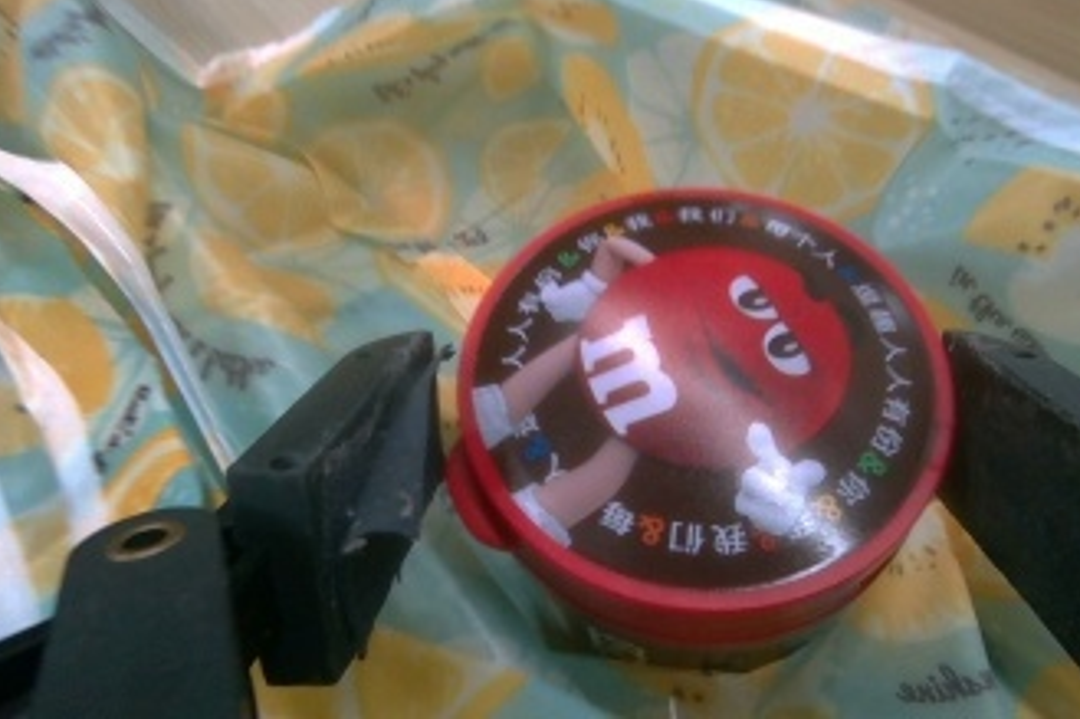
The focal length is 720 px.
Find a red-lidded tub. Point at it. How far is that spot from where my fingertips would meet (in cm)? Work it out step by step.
Where the fingertips would meet: pixel (675, 366), depth: about 11.2 cm
Red-lidded tub: pixel (700, 457), depth: about 7.7 cm
Forward = object depth - fingertip depth = 7.7 - 11.2 = -3.5 cm
Right of the fingertips: about 0.0 cm
Down from the fingertips: about 0.8 cm
Straight-line distance = sqrt(forward^2 + right^2 + down^2) = sqrt((-3.5)^2 + 0.0^2 + 0.8^2) = 3.6 cm
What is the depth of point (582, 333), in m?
0.088
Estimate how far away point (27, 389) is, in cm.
11.8
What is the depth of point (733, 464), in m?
0.077
